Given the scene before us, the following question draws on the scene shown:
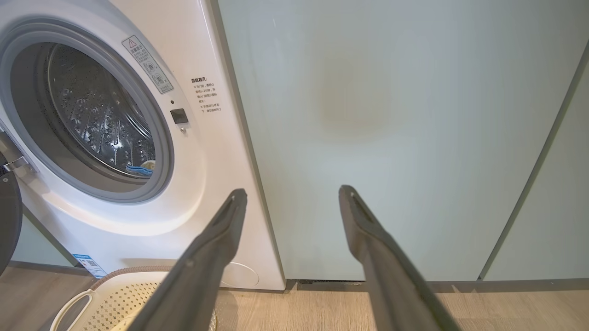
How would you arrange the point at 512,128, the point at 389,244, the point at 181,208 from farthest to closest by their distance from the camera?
the point at 181,208 → the point at 512,128 → the point at 389,244

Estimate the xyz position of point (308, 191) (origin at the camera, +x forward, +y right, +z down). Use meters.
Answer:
(0.382, 0.027, 0.044)

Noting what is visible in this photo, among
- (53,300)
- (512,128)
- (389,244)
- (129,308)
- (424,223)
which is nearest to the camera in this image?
(389,244)

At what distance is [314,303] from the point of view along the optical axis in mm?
555

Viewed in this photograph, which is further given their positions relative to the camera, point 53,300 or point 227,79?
point 53,300

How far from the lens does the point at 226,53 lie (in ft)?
0.918

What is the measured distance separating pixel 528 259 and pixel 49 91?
1017mm

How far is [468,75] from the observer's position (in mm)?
263

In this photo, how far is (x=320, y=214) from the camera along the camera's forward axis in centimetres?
40.6

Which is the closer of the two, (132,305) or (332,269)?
(332,269)

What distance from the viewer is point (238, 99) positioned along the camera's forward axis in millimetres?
313

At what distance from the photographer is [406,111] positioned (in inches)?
11.59

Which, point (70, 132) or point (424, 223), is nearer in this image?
point (424, 223)

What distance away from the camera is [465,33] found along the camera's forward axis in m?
0.241

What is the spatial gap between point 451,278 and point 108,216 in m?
0.774

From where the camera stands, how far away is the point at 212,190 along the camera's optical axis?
0.401 m

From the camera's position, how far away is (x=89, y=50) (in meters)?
0.306

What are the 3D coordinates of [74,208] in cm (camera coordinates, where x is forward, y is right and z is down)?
(50.0, -49.9, 9.8)

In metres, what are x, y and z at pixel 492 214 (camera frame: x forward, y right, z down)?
(0.370, 0.341, 0.083)

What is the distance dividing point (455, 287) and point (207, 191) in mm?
627

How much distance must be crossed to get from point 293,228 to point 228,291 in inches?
12.89

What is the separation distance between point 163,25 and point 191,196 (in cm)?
28.7

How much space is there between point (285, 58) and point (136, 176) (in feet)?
1.371
